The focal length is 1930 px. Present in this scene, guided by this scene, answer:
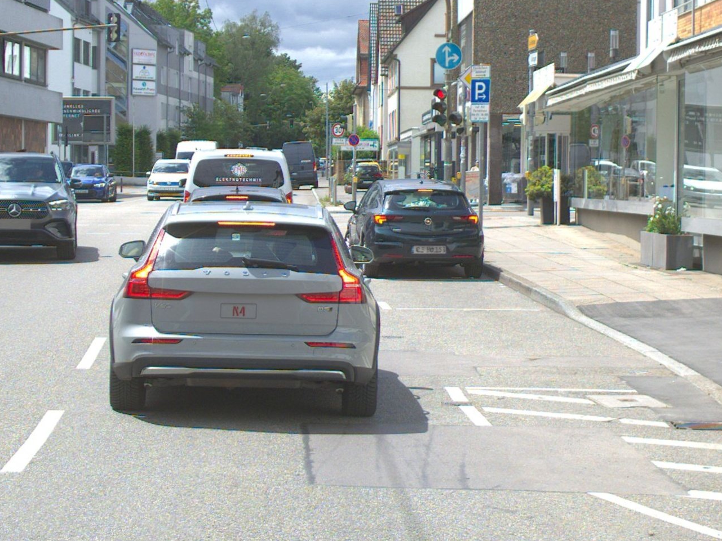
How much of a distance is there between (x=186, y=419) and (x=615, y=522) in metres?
4.40

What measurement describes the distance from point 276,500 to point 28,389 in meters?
5.30

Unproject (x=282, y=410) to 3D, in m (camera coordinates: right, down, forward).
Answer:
(-0.57, 1.01, 14.02)

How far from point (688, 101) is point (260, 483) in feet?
82.6

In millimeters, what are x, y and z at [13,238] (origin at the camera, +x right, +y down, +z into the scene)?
(-5721, -517, 31622)

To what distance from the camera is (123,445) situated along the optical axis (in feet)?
38.5

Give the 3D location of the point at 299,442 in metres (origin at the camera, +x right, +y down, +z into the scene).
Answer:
(-0.39, 1.08, 12.28)

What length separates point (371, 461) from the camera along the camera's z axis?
1142 cm

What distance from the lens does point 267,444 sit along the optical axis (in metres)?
12.0

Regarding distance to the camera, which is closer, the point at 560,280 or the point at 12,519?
the point at 12,519

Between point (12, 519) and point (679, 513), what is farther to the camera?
point (679, 513)

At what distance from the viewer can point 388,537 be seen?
8785 mm

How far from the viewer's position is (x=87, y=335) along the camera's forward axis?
19532 millimetres

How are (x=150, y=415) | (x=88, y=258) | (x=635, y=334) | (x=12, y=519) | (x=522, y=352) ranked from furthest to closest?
(x=88, y=258)
(x=635, y=334)
(x=522, y=352)
(x=150, y=415)
(x=12, y=519)

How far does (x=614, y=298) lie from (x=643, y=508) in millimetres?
13935

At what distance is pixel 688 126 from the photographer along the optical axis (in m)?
34.3

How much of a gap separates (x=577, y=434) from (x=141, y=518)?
15.4 feet

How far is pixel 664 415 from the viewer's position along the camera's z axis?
14.2 m

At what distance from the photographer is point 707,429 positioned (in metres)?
13.6

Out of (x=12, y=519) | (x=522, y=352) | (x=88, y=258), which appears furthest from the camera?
(x=88, y=258)

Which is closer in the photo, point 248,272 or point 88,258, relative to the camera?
point 248,272

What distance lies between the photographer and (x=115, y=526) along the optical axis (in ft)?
29.2

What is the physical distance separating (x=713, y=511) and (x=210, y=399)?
5.32 meters
